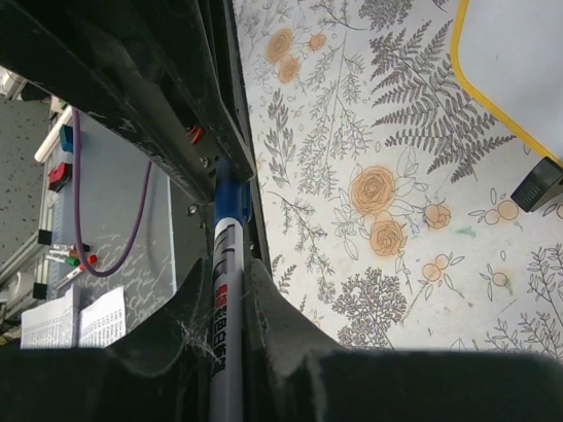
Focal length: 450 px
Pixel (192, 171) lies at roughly 0.170 m from the camera.
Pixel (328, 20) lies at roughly 0.438 m from the camera.
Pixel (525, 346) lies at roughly 0.266 m from the camera.
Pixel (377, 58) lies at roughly 0.386 m from the camera.
